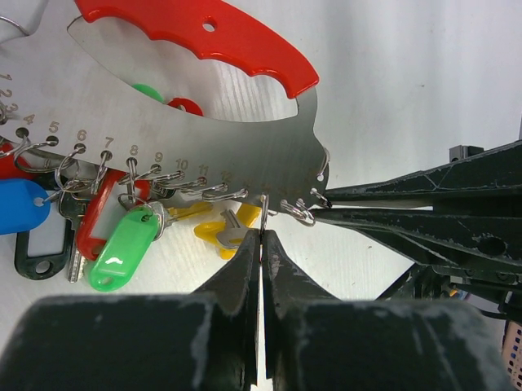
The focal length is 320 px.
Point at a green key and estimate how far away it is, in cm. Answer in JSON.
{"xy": [120, 257], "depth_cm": 15.1}
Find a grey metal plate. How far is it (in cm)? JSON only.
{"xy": [78, 103], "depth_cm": 12.2}
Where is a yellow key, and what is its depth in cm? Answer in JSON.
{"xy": [205, 231], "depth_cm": 17.9}
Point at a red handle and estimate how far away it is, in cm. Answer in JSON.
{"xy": [240, 41], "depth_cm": 14.4}
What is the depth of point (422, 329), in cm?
3.2
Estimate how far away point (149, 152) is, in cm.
13.1
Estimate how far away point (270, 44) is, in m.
0.15
